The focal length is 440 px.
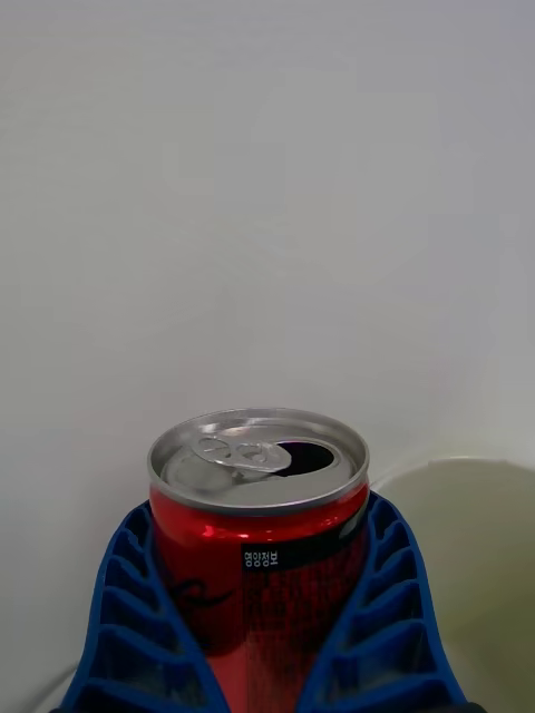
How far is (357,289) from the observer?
25.1cm

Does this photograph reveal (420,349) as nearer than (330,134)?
No

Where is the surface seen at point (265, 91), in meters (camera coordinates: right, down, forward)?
(0.000, -0.126, 0.205)

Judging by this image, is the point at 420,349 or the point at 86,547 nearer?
the point at 86,547

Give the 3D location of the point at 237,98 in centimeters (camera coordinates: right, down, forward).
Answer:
(-1.3, -12.0, 20.1)

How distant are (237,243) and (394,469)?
20.3cm

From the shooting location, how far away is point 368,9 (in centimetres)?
21.8

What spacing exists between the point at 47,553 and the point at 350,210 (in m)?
0.226

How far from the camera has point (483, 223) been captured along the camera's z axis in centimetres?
29.4

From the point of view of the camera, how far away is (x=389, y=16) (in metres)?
0.224

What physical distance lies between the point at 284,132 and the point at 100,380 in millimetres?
146

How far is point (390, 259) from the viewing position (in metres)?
0.259

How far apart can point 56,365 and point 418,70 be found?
0.242 metres

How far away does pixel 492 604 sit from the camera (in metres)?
0.386

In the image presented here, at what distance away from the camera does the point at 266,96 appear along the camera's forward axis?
20.5cm

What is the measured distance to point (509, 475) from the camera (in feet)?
1.130

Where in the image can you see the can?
(260,536)

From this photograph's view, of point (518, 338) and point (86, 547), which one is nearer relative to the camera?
point (86, 547)
